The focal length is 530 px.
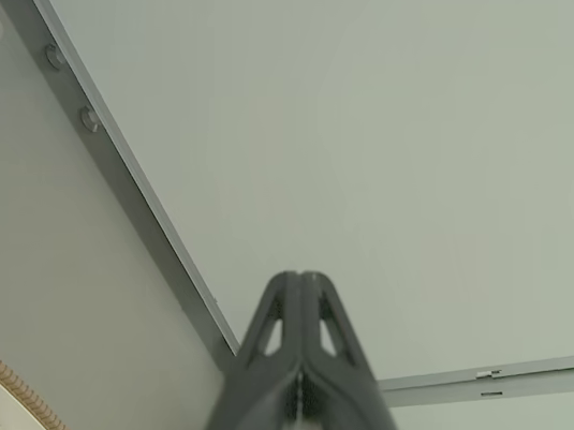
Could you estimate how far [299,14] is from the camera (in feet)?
2.009

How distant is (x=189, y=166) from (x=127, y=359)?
293 mm

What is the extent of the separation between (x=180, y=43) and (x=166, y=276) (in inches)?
15.55

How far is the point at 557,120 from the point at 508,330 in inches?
13.09

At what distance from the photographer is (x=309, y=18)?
61.3cm

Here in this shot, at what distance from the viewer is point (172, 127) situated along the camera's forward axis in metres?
0.708

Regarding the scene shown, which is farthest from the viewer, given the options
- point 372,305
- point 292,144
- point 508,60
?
point 372,305

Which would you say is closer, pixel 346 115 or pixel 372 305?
pixel 346 115

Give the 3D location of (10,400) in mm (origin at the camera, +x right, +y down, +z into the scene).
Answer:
(-223, 149, 403)

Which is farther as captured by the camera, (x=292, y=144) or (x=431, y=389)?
(x=431, y=389)

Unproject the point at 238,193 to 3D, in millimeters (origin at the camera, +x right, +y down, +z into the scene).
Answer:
(-67, -31, 741)

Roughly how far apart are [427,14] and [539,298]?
431 millimetres

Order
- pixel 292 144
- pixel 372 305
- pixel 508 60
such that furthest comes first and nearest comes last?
pixel 372 305 → pixel 292 144 → pixel 508 60

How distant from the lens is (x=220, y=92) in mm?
674

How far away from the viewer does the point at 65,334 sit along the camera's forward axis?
0.646 metres

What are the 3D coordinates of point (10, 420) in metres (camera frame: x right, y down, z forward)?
(-0.229, 0.170, 0.412)

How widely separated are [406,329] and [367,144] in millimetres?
317

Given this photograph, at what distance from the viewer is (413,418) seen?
35.96 inches

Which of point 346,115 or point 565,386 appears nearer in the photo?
point 346,115

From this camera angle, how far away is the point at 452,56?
60.5 cm

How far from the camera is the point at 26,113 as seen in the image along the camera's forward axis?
68.0 centimetres

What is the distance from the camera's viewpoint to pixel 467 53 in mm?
600

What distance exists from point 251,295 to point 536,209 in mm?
431
